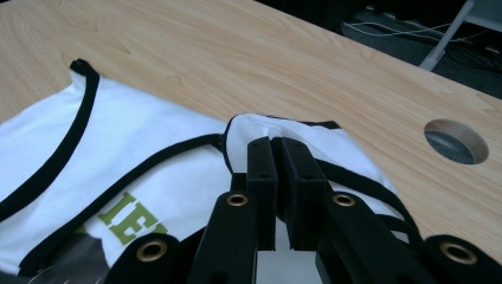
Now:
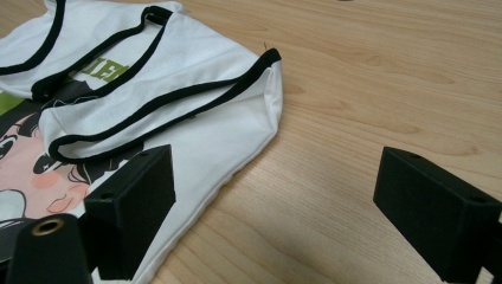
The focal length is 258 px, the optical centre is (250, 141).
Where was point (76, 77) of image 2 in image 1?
[90, 227]
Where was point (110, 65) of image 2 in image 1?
[140, 215]
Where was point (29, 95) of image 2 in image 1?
[11, 270]
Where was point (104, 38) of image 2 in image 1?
[139, 161]
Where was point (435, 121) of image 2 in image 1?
out of view
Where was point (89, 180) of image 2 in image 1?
out of view
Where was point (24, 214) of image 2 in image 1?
out of view
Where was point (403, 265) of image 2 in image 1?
out of view
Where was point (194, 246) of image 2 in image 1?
out of view
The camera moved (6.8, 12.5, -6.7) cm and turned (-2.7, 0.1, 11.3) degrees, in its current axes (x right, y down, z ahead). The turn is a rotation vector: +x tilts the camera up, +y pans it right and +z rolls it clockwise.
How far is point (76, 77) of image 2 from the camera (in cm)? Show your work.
Same point in image 1: (90, 227)
Lens distortion: small
Corrected for the turn = (90, 227) rotated by (2.7, -0.1, -11.3) degrees = (111, 243)
Parallax in y = 243 - 77 = 166 px
Pixels from centre = 243 - 141 = 102 px
Depth = (focal length · move down - pixels from centre · move ahead) / parallax = (258 · 12.5 - 102 · (-6.7)) / 166 = (3225 - (-683.4)) / 166 = 3908.4 / 166 = 23.5 cm
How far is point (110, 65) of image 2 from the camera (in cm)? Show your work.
Same point in image 1: (140, 215)
Lens distortion: small
Corrected for the turn = (140, 215) rotated by (2.7, -0.1, -11.3) degrees = (156, 222)
Parallax in y = 222 - 65 = 157 px
Pixels from centre = 222 - 141 = 81 px
Depth = (focal length · move down - pixels from centre · move ahead) / parallax = (258 · 12.5 - 81 · (-6.7)) / 157 = (3225 - (-542.7)) / 157 = 3767.7 / 157 = 24.0 cm
